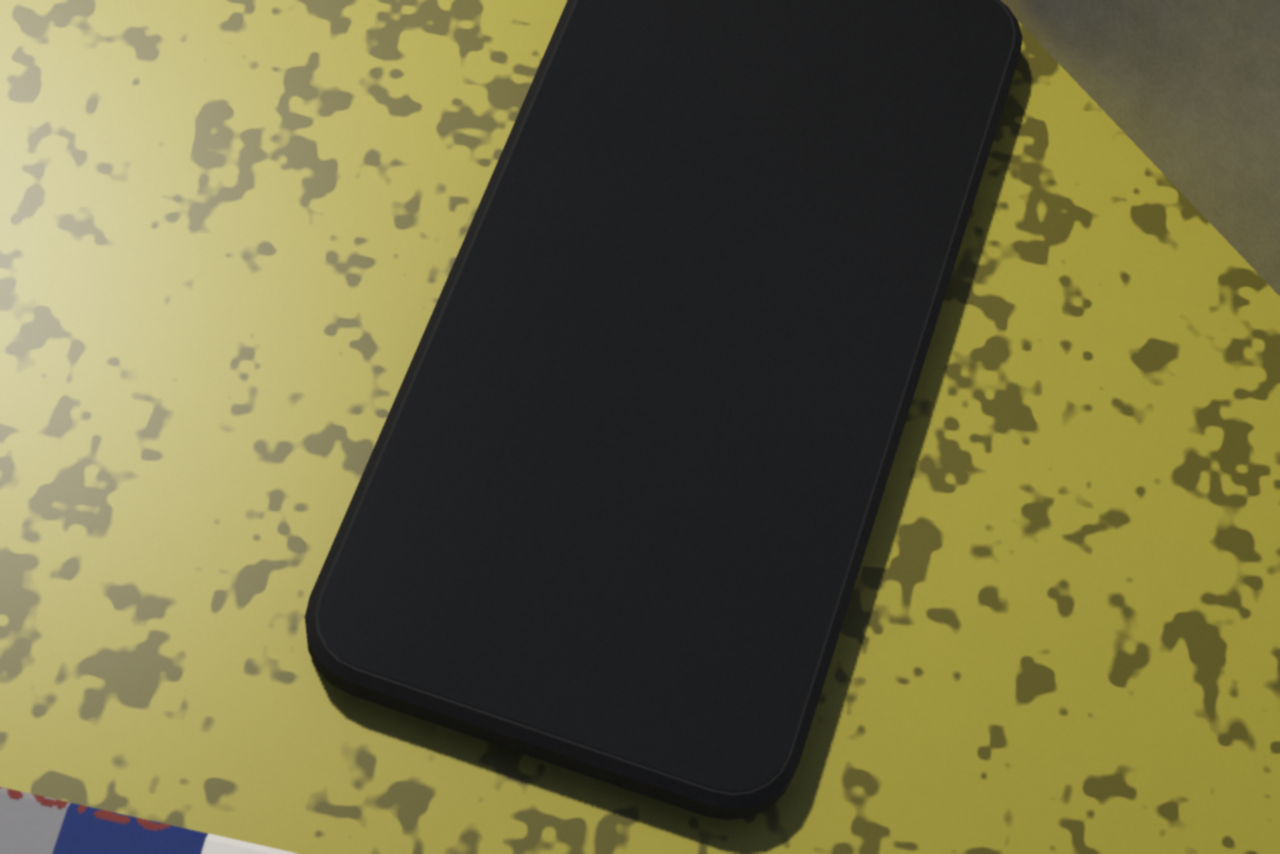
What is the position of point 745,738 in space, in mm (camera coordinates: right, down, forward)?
(15, 45, 345)

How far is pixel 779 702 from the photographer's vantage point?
1.141 feet

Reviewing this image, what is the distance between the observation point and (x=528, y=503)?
359 mm

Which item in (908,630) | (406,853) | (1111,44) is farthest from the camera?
(1111,44)

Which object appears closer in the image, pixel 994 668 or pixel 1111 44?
pixel 994 668

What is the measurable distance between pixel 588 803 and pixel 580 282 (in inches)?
3.26

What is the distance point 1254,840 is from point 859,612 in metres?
0.067

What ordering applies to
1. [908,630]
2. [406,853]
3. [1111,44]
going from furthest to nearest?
1. [1111,44]
2. [908,630]
3. [406,853]

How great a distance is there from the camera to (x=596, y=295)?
1.236 ft

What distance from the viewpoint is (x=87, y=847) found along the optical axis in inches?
9.30

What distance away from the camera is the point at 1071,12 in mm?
405

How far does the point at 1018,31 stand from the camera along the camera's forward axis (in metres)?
0.409

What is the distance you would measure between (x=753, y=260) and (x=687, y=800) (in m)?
0.090

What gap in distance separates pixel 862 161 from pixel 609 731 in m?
0.108

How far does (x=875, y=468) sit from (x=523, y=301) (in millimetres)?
61

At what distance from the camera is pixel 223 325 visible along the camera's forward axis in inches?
14.88

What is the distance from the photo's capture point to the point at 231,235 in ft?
1.265

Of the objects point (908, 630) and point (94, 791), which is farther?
point (908, 630)

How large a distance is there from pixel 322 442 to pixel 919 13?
0.414 feet

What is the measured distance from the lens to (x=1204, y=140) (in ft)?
1.287

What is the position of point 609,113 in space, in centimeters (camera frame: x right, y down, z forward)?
(-0.5, -5.1, 39.3)

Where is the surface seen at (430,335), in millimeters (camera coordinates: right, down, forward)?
(-32, -14, 371)
